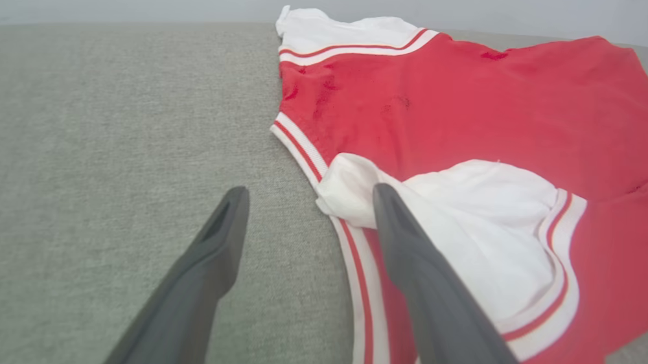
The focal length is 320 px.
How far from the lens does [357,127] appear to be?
20.7cm

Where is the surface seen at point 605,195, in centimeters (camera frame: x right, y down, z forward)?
(18.7, 0.9, 20.5)

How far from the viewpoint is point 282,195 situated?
17.3 cm

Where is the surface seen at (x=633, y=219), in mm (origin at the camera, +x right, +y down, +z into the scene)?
(193, 24, 191)

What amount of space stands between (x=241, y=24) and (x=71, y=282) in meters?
0.249

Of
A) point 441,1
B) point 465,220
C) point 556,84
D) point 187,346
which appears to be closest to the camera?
point 187,346

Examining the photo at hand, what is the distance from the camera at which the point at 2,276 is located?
131 millimetres

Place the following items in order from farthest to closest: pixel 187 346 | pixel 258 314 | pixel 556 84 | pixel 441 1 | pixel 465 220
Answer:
1. pixel 441 1
2. pixel 556 84
3. pixel 465 220
4. pixel 258 314
5. pixel 187 346

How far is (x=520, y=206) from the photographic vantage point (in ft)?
0.573

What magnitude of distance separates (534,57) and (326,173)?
0.894 ft

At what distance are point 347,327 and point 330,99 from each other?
142 millimetres

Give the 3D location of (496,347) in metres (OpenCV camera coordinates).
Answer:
(0.031, 0.030, 0.057)

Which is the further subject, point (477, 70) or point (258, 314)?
point (477, 70)

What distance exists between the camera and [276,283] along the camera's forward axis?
14.6 cm

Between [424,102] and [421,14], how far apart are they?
372mm

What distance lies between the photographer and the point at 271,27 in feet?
0.967

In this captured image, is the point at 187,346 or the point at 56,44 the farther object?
the point at 56,44

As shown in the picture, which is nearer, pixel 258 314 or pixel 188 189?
pixel 258 314

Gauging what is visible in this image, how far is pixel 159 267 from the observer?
0.142 m

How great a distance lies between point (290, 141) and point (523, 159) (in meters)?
0.158

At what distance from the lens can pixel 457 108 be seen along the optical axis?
0.786 ft

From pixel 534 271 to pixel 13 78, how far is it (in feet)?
1.092

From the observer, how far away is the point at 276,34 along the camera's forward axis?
0.288 metres
